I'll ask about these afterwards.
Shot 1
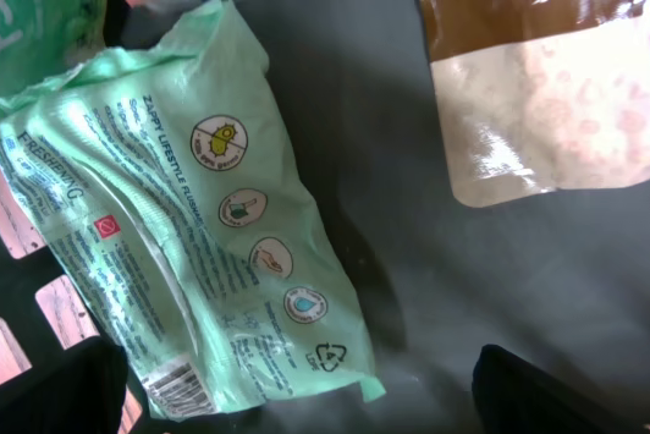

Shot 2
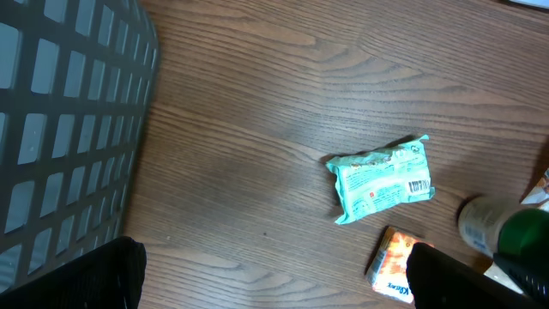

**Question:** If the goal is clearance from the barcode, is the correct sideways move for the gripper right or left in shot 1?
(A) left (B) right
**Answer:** (B) right

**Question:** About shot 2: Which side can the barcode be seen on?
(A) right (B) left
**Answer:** (A) right

